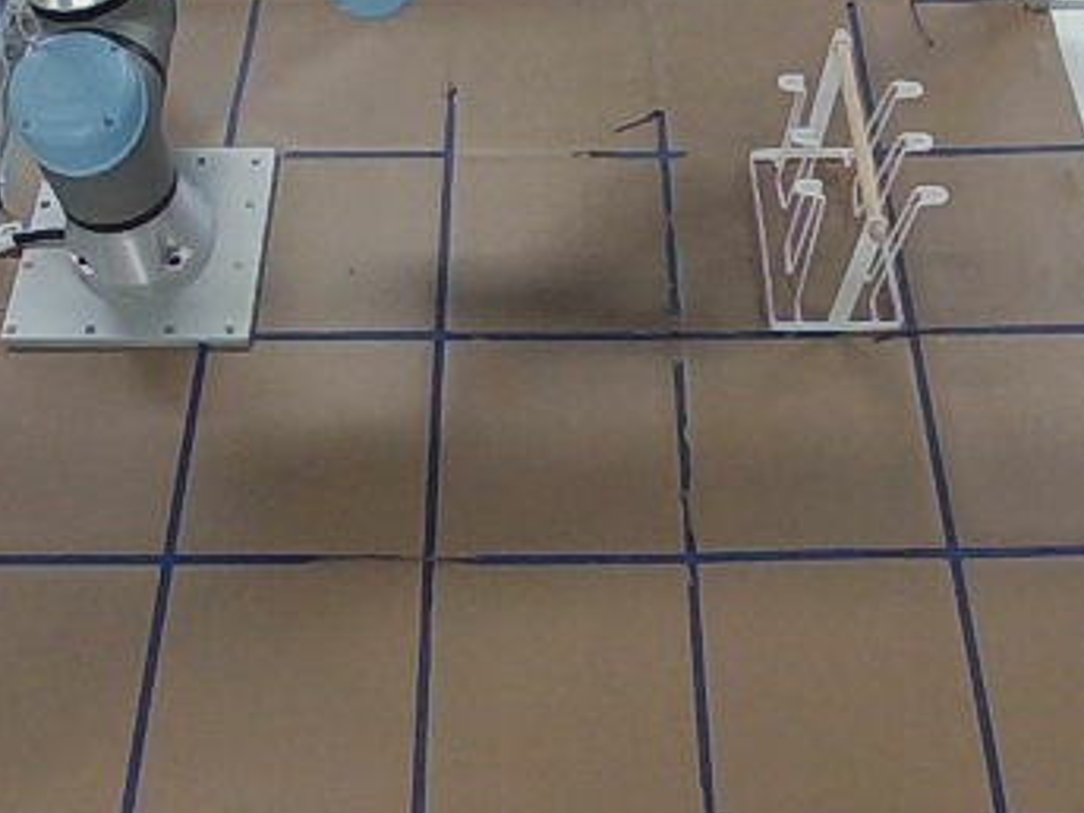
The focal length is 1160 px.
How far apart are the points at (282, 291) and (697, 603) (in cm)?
53.4
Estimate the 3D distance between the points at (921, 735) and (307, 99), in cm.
93.7
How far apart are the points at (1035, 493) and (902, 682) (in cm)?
23.2
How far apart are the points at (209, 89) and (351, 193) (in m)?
0.236
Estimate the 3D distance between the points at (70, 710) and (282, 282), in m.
0.464
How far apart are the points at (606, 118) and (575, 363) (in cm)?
32.8
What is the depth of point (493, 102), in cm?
133.6
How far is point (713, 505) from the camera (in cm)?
108.5
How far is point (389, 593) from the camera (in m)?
1.045
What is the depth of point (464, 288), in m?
1.211
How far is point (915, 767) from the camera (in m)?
0.965
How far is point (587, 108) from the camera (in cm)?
133.5
